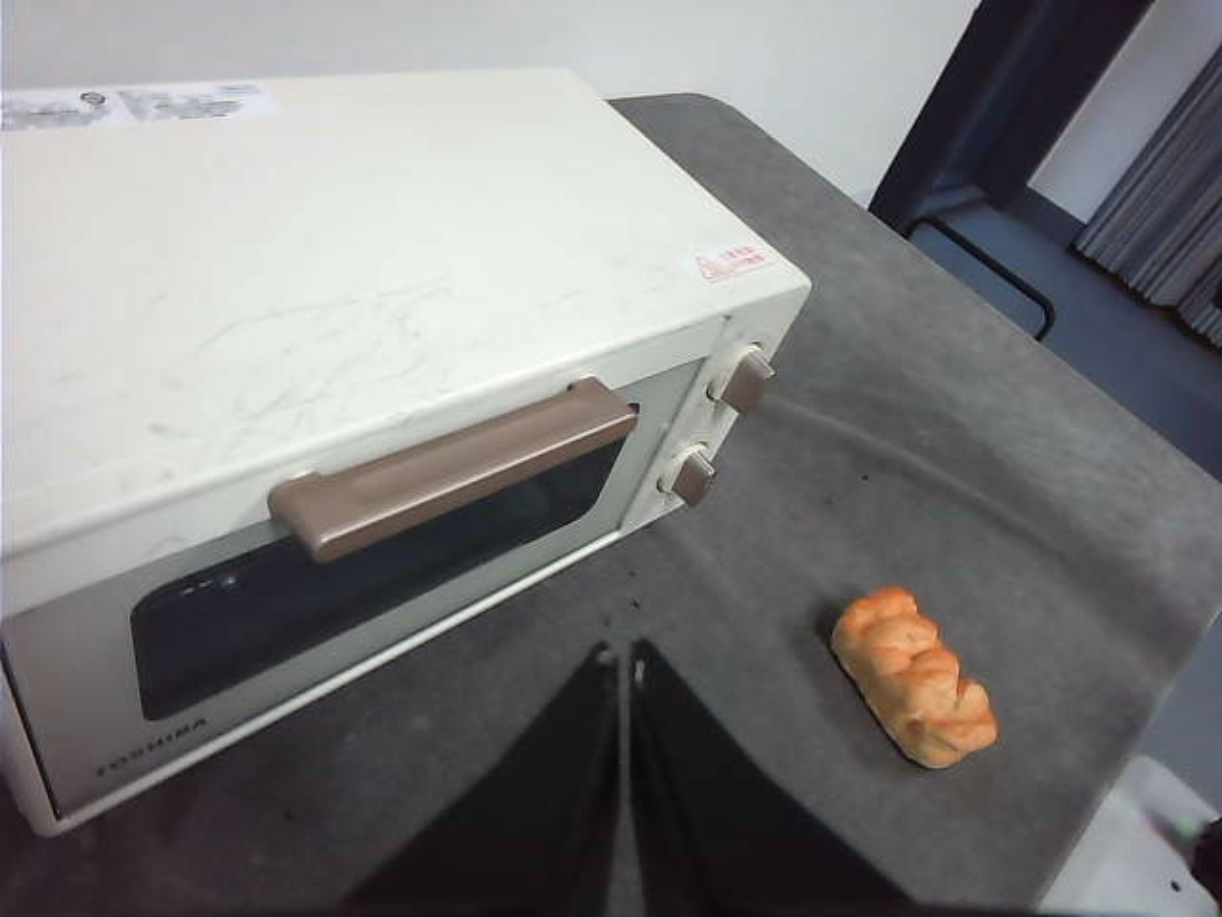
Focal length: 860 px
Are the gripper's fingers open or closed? The gripper is closed.
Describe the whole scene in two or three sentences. A cream-coloured Toshiba toaster oven with a brown handle and two brown knobs sits on a dark grey table. A small golden-brown braided loaf lies on the table to the right of it, and black gripper fingers reach in from the bottom. Behind the table are a white wall, a blue-grey floor and a grey pleated curtain.
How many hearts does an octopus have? An octopus has three hearts.
In this image, is the bread seen at (913, 673) narrower than 10 centimetres? Yep
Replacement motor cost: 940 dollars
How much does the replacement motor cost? The replacement motor costs 940 dollars.
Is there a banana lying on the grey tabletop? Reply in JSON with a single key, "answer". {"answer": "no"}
How far away from the viewer does the bread seen at (913, 673) sit? 49.7 centimetres
